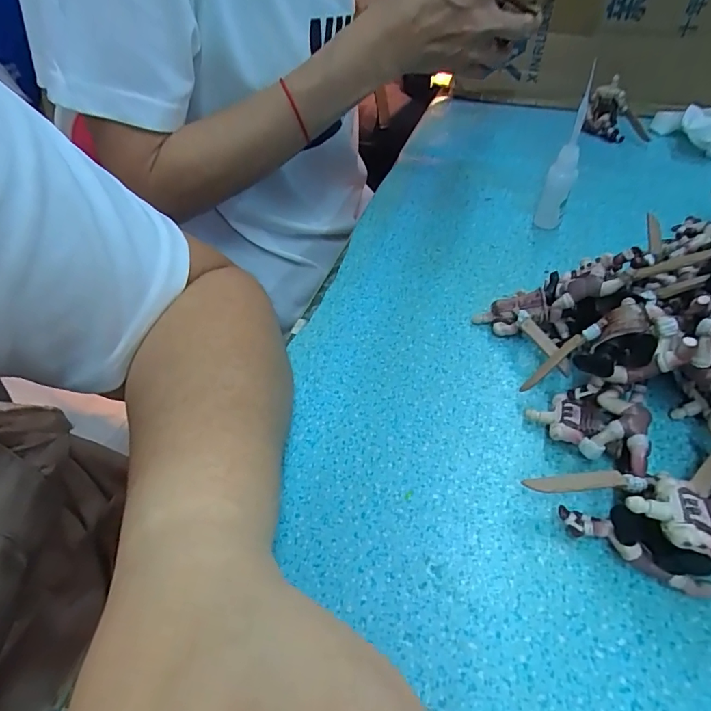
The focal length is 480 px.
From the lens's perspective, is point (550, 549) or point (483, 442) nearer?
point (550, 549)

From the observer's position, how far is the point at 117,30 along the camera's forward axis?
30.8 cm

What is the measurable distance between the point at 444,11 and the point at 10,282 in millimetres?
320

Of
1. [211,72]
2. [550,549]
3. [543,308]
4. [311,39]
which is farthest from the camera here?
[311,39]

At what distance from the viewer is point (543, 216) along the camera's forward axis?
409 millimetres

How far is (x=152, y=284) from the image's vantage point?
240 millimetres

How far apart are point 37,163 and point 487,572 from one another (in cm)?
25.6

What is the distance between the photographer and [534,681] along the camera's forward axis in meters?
0.19

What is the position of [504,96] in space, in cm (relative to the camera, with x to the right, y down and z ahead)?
(19.2, -33.3, 61.3)

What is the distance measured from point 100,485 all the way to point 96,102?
0.28 meters

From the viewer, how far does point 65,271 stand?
20.4cm

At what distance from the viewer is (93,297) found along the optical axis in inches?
8.51

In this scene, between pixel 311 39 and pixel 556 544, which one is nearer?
pixel 556 544

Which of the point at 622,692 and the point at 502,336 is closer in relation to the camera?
the point at 622,692

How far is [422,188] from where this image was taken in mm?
483

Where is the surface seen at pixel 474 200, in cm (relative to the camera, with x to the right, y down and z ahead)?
(11.3, -14.6, 45.1)

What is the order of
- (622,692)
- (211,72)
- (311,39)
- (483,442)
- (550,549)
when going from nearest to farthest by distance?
1. (622,692)
2. (550,549)
3. (483,442)
4. (211,72)
5. (311,39)

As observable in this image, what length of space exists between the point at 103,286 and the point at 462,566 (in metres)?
0.21

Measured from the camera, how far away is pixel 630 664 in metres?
0.19

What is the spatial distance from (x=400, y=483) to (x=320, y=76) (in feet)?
0.99

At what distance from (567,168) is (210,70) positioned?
0.28 meters

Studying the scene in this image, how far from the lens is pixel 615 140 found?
53.3 cm

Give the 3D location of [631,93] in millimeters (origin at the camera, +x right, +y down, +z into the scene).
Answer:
(320, -304, 554)
